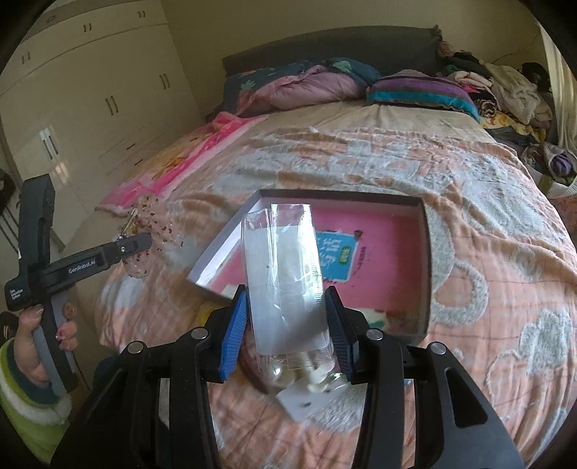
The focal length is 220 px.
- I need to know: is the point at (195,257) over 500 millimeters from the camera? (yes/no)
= No.
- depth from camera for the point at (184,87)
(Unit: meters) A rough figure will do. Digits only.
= 2.17
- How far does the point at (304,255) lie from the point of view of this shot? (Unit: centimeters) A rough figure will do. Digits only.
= 12
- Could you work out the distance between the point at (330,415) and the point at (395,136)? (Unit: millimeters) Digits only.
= 702
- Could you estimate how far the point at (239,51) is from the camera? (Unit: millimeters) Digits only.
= 1745
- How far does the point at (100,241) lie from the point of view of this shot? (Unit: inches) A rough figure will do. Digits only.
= 23
